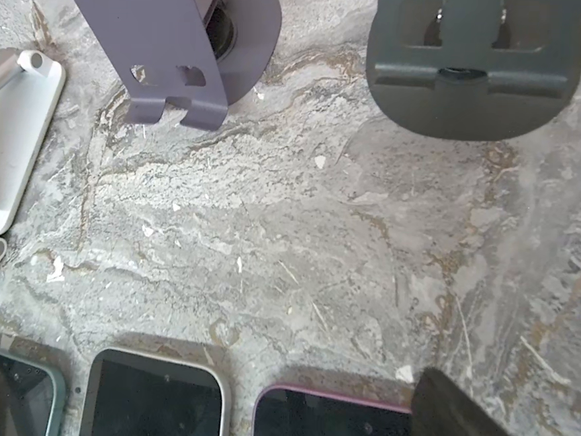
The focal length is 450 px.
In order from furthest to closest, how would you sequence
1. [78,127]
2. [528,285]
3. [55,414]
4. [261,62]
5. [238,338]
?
1. [78,127]
2. [261,62]
3. [238,338]
4. [528,285]
5. [55,414]

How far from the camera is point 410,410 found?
0.302 ft

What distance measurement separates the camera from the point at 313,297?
0.205 meters

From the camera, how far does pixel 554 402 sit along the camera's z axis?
0.180 m

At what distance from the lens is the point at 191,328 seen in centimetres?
21.5

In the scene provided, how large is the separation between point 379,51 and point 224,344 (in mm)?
133

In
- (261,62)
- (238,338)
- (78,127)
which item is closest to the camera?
(238,338)

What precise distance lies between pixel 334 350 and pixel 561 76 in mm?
122

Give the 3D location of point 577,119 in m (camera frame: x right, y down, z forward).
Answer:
(0.108, -0.038, 0.194)

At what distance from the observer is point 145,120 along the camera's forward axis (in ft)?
0.723

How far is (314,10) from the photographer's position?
232 mm

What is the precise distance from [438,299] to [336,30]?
126 millimetres

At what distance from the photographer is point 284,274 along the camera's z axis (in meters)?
0.210

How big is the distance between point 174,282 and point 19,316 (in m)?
0.099

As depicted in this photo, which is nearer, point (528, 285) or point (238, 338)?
point (528, 285)

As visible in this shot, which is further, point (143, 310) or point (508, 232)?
point (143, 310)

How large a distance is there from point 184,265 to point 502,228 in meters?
0.136

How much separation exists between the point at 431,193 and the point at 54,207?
202 millimetres

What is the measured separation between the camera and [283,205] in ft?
0.706

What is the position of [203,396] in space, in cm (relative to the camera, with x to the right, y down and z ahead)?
(-3.8, 6.8, 19.8)

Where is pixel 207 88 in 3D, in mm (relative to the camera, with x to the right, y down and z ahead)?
(-41, -59, 208)

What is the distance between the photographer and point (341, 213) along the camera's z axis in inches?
8.19
